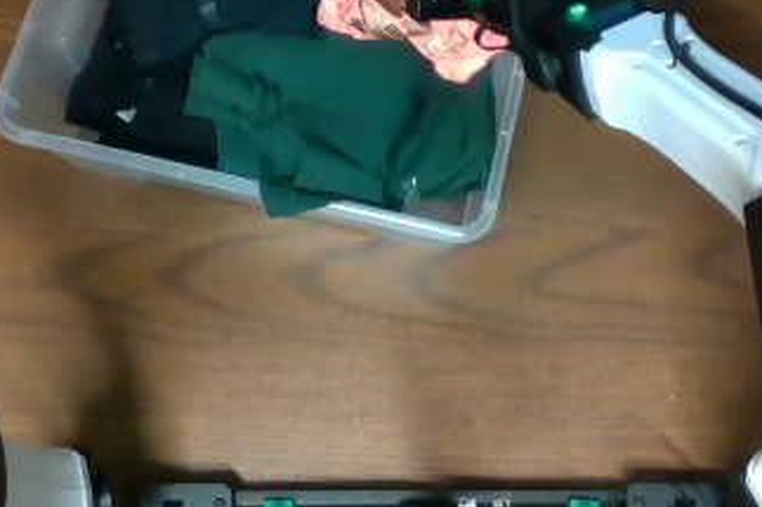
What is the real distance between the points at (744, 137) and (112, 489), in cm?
47.2
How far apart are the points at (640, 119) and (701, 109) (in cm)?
6.0
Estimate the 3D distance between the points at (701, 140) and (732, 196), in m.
0.03
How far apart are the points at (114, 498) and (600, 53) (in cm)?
43.5
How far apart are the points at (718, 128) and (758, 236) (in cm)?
7.5
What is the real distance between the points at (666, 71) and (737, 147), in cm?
7.7
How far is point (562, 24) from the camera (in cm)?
65.3
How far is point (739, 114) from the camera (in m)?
0.53
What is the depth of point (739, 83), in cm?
55.7
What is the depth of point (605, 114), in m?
0.64
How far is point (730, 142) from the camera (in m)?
0.52
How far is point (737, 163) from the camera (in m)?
0.51
